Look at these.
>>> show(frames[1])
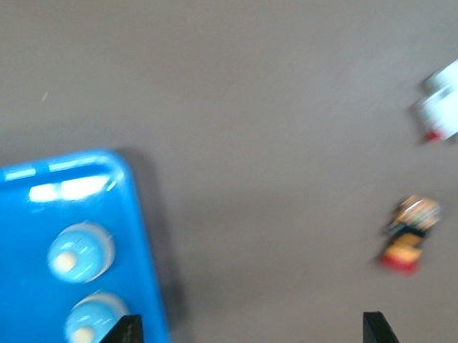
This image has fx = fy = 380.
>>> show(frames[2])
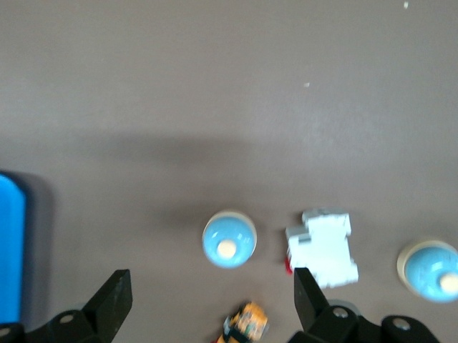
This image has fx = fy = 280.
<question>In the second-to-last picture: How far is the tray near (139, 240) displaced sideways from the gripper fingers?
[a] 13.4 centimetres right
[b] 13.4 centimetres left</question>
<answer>b</answer>
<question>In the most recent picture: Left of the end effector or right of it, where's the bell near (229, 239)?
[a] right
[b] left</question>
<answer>a</answer>
